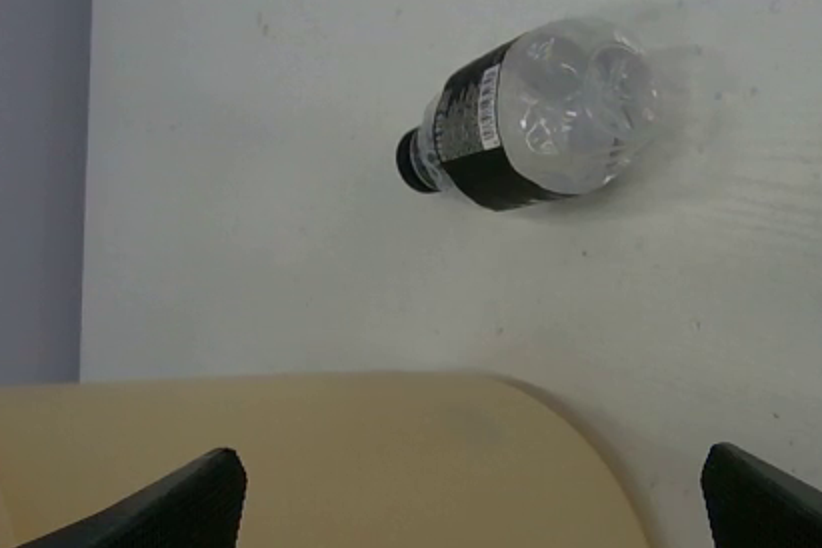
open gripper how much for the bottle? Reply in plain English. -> The breadth of the bottle is about 2.3 inches.
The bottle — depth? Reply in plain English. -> The distance between the camera and the bottle comes out to 10.6 inches.
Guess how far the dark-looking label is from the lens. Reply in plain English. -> Judging by eye, the dark-looking label is 11.7 inches from the camera.
